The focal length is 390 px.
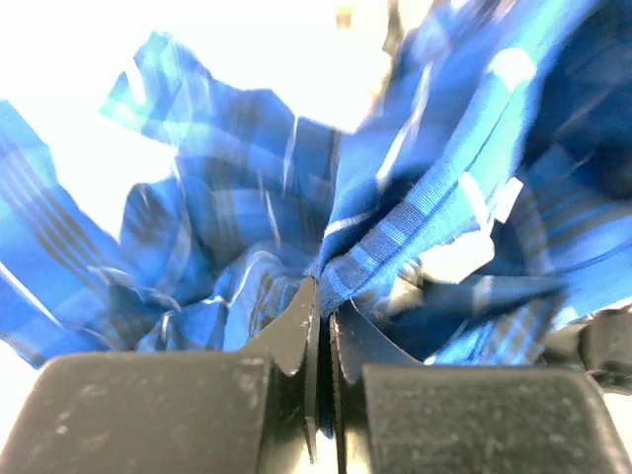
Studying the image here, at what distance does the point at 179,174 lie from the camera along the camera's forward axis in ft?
1.28

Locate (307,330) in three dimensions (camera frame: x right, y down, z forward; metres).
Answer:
(-0.003, 0.022, 0.094)

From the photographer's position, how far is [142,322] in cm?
35.7

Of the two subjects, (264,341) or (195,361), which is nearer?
(195,361)

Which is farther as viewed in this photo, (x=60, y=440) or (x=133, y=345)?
(x=133, y=345)

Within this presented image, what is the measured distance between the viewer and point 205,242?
0.39 meters

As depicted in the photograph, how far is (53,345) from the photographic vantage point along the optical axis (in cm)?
32.9

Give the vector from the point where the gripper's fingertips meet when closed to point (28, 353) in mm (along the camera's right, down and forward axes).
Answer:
(-248, 78, 172)

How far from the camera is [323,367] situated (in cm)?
10.5

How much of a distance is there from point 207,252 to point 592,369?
1.375ft

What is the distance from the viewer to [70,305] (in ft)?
1.11

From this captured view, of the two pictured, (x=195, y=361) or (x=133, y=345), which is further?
(x=133, y=345)

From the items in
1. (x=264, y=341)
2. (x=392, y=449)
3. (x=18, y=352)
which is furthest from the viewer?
(x=18, y=352)

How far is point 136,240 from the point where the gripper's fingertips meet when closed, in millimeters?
283

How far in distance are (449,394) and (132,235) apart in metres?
0.39

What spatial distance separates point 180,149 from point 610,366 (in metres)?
0.49

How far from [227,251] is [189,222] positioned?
0.05 m

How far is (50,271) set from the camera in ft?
1.11

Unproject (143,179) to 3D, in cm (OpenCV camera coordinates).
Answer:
(-17.5, -5.8, 37.9)

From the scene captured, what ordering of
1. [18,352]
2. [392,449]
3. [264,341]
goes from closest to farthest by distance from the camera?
[392,449] < [264,341] < [18,352]

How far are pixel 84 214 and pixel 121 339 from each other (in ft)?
0.40

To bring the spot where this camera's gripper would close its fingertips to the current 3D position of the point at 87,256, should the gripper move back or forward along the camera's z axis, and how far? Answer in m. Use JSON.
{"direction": "forward", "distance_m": 0.203}

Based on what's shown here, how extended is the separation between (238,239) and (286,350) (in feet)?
1.06

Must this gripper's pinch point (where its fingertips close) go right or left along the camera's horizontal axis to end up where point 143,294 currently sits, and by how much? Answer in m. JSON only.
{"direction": "left", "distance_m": 0.168}

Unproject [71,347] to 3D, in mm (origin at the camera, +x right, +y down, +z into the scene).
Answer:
(-218, 95, 333)

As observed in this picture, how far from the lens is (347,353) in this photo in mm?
78

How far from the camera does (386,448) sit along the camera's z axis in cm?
3.0
